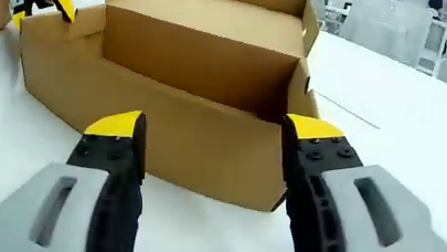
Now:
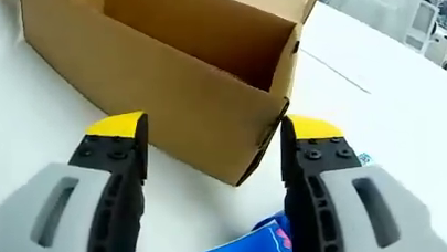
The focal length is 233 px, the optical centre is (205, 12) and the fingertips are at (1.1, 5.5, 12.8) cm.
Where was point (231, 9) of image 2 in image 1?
[229, 47]
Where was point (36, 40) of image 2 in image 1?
[37, 87]
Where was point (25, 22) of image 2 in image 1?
[25, 68]
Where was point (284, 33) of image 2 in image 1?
[288, 69]
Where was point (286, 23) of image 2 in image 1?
[289, 59]
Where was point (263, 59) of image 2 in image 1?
[270, 96]
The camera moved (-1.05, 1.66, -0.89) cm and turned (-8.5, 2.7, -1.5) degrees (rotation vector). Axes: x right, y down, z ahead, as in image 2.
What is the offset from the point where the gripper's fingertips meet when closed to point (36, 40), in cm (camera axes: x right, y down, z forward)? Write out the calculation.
Same point in image 1: (37, 87)
Lens distortion: too large to triangulate
Depth by eye ≈ 21.5 cm
Right of the camera ≈ -19.3 cm
Down from the camera ≈ 3.3 cm
From the fingertips = (right, down, depth) - fingertips = (-19.3, 3.3, 21.5) - (1.1, 5.5, 12.8) = (-20.4, -2.2, 8.7) cm
Between the fingers? no
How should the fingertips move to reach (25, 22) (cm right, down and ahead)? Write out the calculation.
Same point in image 1: (25, 68)
Lens distortion: too large to triangulate
Depth by eye ≈ 22.0 cm
Right of the camera ≈ -21.7 cm
Down from the camera ≈ 1.3 cm
From the fingertips = (right, down, depth) - fingertips = (-21.7, 1.3, 22.0) - (1.1, 5.5, 12.8) = (-22.8, -4.2, 9.2) cm
Between the fingers? no
